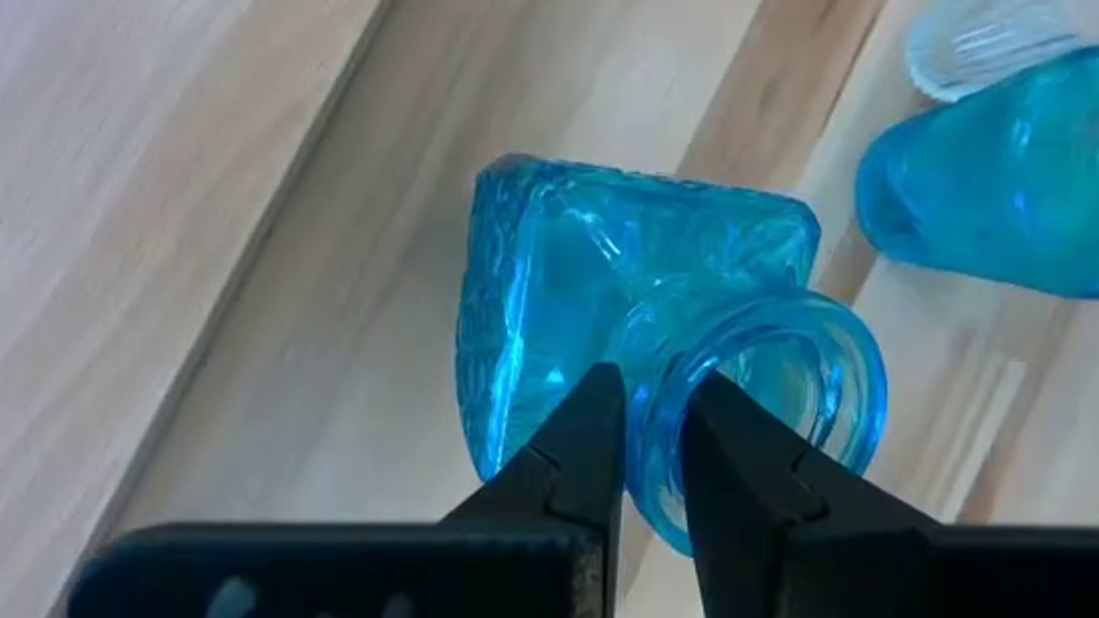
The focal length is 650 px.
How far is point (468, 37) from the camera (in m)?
0.211
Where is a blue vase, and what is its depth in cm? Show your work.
Position in the image: (1046, 187)
Edges: (1044, 65), (1044, 291)
Apparent size = 291 - 65 = 226 px
Actual size ~ 6.3 cm
Distance from the camera = focal length * actual size / apparent size = 650 * 6.3 / 226 = 18.1 cm
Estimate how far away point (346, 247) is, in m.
0.206
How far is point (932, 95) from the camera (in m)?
0.250
